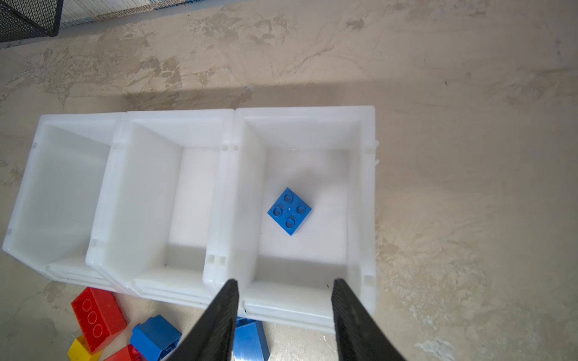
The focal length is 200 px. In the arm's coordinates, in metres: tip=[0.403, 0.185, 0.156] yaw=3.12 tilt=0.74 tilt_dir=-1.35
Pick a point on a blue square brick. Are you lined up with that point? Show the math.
Blue square brick: at (289, 211)
Going straight down, the gripper lands at: (309, 257)
Gap right in the image ~ -0.015 m
Gap up in the image ~ 0.045 m
Image right, in the arm's axes = (cos(yaw), sin(yaw)) = (cos(3.12), sin(3.12)) = (-1.000, 0.022)
Image up, in the arm's axes = (-sin(yaw), cos(yaw)) = (-0.022, -1.000)
Move = gap right * image right + gap up * image up = -0.015 * (-1.000, 0.022) + 0.045 * (-0.022, -1.000) = (0.014, -0.045) m
Goal = tip + move = (0.403, 0.185) + (0.014, -0.045) = (0.417, 0.140) m
Length of the move = sqrt(0.014**2 + (-0.045)**2) = 0.047 m
Lined up (within 0.02 m)? 0.047 >= 0.02, so no
